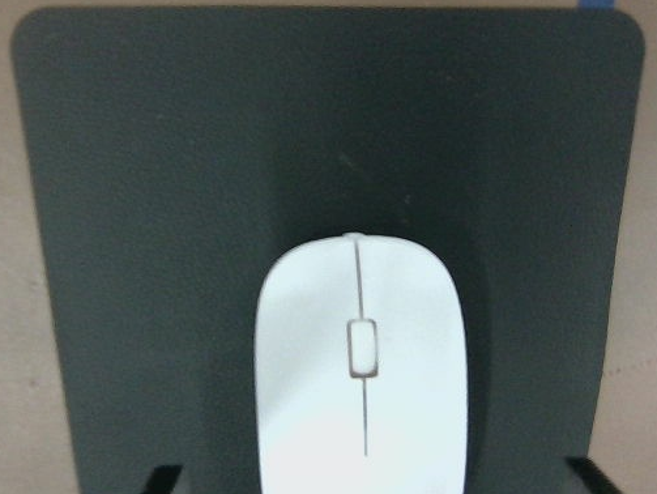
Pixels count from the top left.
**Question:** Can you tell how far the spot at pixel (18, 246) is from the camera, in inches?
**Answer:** 6.6 inches

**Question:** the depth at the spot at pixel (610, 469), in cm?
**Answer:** 20.1 centimetres

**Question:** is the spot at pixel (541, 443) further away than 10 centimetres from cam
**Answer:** Yes

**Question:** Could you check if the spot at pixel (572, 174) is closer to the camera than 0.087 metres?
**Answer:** No

